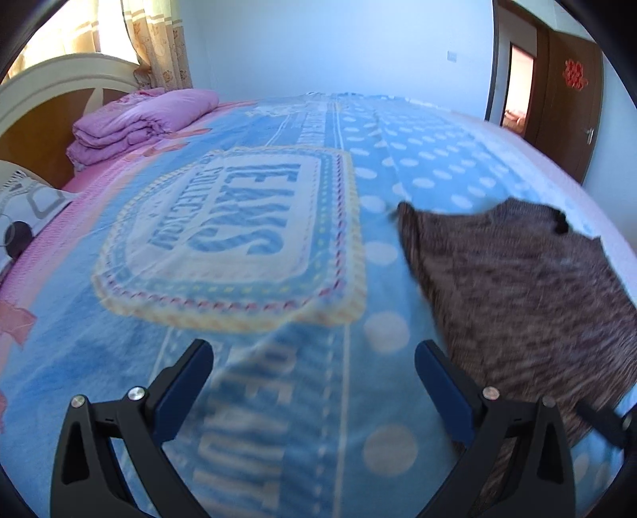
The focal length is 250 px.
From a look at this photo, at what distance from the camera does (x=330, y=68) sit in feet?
4.592

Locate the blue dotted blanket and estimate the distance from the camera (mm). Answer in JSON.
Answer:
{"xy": [247, 279], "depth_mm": 174}

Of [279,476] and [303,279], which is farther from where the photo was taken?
[303,279]

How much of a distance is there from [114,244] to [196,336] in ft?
0.590

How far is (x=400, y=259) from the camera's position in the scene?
18.4cm

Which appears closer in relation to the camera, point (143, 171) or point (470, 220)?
point (470, 220)

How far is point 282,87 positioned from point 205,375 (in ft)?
6.909

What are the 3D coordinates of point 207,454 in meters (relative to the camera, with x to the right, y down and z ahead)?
(-0.054, 0.094, 0.091)

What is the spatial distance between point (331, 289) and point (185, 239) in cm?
14.7

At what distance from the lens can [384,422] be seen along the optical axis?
104 mm

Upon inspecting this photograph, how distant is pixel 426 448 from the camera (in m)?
0.092

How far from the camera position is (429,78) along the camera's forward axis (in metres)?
1.336

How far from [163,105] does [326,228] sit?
757mm

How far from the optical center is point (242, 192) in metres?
0.259

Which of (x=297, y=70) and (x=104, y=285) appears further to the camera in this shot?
(x=297, y=70)

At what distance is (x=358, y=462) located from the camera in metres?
0.091

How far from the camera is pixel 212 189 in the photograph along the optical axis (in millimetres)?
271

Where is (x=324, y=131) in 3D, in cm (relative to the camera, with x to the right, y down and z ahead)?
(2.5, -26.8, 41.1)
